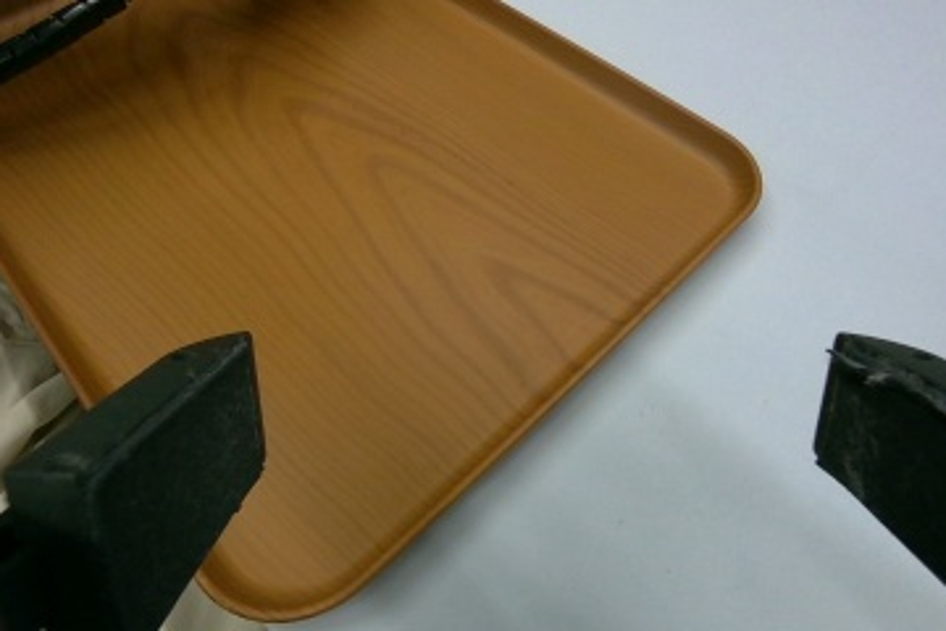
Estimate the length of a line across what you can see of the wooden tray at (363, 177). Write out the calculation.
Physical size ≈ 26.6 cm
Edge pixels: (84, 399), (602, 63)
Size in pixels = √((602 − 84)² + (399 − 63)²) = 617 px
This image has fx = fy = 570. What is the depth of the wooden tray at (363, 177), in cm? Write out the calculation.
Depth = focal length × physical size ÷ size in pixels = 570 × 26.6 ÷ 617 = 24.6 cm
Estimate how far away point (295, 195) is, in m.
0.250
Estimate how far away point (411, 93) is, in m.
0.286
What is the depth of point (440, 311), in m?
0.219
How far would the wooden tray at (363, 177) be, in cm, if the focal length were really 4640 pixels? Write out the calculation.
Depth = focal length × physical size ÷ size in pixels = 4640 × 26.6 ÷ 617 = 200.0 cm
